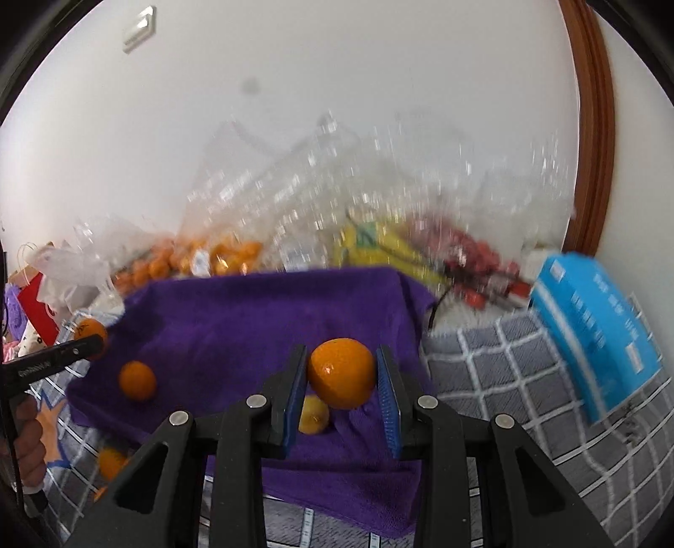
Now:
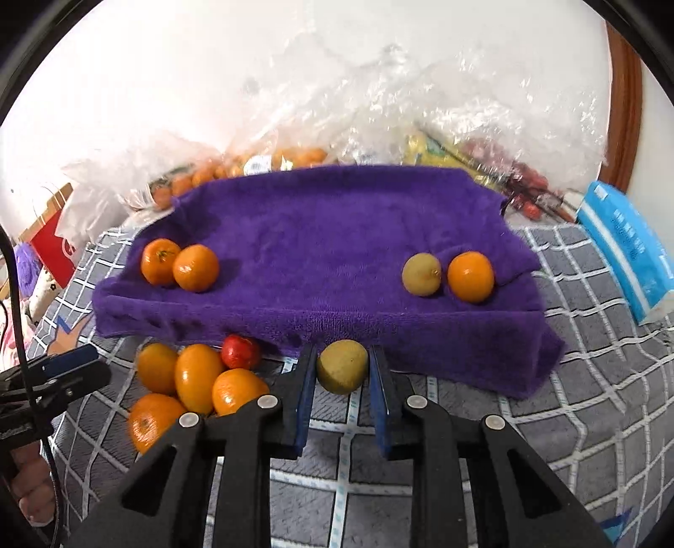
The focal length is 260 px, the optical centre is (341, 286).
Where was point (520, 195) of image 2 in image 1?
[462, 282]
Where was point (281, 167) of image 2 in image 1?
[217, 268]
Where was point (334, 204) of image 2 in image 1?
[259, 313]
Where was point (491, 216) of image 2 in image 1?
[403, 337]
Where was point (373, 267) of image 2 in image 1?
hidden
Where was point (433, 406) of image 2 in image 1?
on the gripper
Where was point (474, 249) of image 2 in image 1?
hidden
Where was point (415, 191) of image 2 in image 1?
[338, 296]
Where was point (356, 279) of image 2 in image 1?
hidden
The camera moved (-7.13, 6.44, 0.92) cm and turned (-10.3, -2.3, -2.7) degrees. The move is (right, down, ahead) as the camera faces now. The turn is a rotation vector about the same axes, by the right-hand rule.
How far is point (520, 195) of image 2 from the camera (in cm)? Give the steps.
In image 1: (462, 282)
Lens distortion: too large to triangulate
Estimated depth ~ 23.8 cm
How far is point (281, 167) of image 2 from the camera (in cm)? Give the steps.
In image 1: (217, 268)
Lens distortion: too large to triangulate
Estimated depth ~ 30.6 cm
